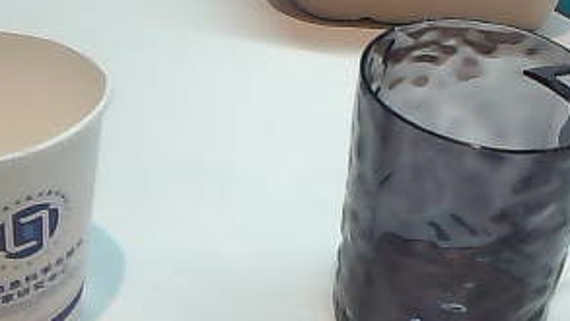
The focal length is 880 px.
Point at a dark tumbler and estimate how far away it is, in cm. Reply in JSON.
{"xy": [483, 123], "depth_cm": 31.2}
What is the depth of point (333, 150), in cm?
38.4
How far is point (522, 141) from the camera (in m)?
0.309
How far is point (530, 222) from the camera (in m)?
0.247
